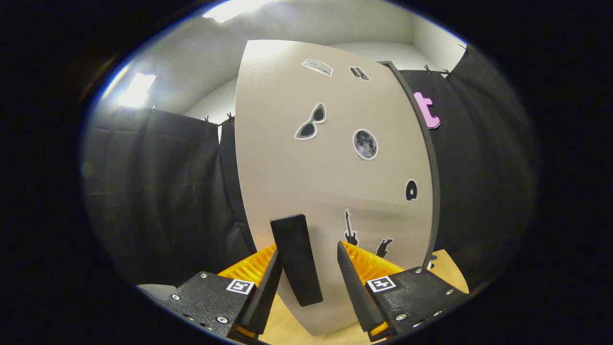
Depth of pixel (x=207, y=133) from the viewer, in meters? 1.113 meters
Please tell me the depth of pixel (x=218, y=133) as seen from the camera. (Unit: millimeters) 1222 millimeters
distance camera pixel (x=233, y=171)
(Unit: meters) 1.136 meters
